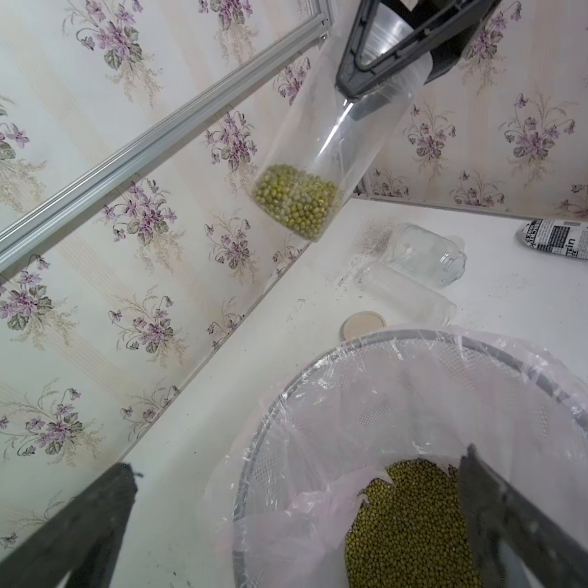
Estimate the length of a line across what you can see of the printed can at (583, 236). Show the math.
Physical span ≈ 5.9 cm
Edges: (580, 259), (585, 223)
Span in the image = √((585 − 580)² + (259 − 223)²) = 36 px
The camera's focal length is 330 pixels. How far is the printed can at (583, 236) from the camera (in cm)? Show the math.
Depth = focal length × physical span ÷ span in the image = 330 × 5.9 ÷ 36 = 54.1 cm
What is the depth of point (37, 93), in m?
0.44
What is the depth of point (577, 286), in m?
0.54
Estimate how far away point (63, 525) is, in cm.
6.9
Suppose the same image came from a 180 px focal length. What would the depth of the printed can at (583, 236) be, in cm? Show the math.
Depth = focal length × physical span ÷ span in the image = 180 × 5.9 ÷ 36 = 29.5 cm
